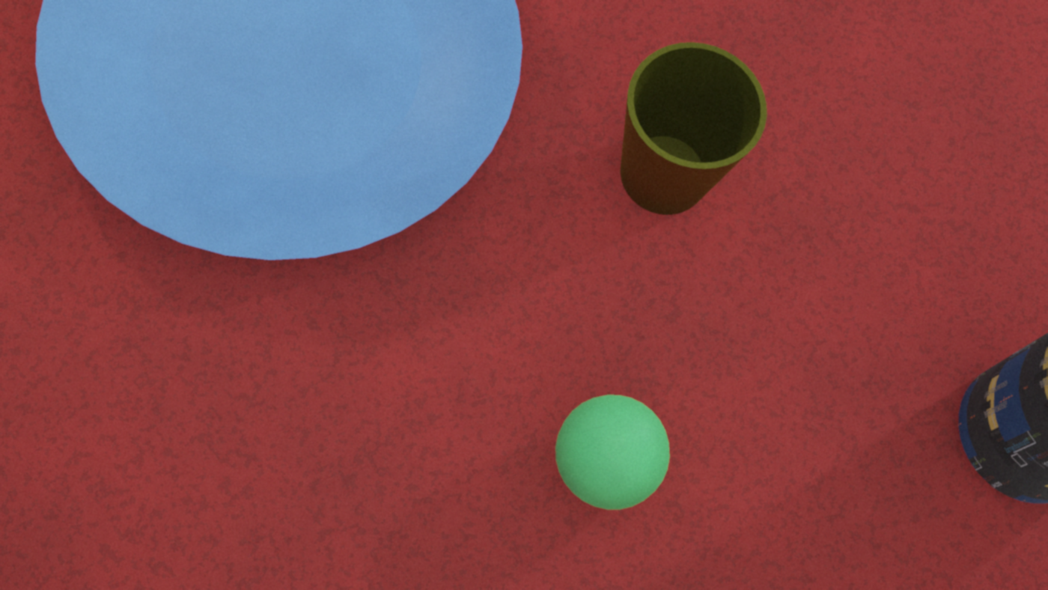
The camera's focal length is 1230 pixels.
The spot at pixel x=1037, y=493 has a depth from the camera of fifty-nine centimetres.
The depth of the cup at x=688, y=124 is sixty-four centimetres.
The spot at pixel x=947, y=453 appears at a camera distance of sixty-two centimetres.
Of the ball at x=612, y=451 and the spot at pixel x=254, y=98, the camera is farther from the spot at pixel x=254, y=98.
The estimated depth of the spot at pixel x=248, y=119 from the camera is sixty-four centimetres.
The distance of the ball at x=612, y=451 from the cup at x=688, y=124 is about nineteen centimetres.
